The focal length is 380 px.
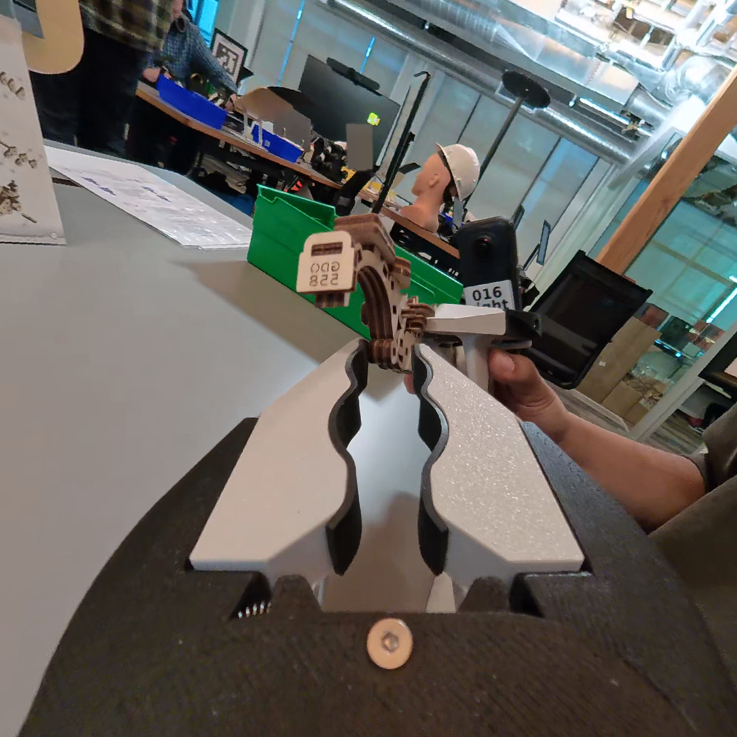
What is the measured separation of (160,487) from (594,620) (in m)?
0.211

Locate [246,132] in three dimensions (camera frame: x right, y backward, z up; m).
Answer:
(-0.791, -2.671, 1.558)

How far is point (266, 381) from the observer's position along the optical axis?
1.099ft

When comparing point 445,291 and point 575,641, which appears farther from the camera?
point 445,291

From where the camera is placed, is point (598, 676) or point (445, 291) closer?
point (598, 676)

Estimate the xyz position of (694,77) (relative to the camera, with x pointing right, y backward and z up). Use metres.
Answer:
(2.583, -2.922, 2.292)

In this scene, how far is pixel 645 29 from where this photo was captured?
3.483 m

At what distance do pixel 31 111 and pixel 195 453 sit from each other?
33.4cm

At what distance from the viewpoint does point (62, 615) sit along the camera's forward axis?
147mm

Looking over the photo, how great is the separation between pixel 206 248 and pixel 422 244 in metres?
1.458

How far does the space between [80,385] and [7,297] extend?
102 millimetres

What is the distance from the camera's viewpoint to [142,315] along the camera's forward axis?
336mm

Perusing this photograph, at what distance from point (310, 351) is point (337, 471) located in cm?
34.4

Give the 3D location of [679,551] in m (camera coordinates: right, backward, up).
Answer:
(0.205, -0.232, -0.121)

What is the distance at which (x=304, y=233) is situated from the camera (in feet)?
1.673

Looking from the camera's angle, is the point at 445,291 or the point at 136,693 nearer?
the point at 136,693

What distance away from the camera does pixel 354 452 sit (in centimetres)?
30.3

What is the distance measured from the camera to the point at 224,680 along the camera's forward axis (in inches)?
1.83

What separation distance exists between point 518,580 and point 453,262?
1837mm

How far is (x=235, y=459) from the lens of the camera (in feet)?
0.279

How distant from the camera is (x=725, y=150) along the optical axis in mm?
3085
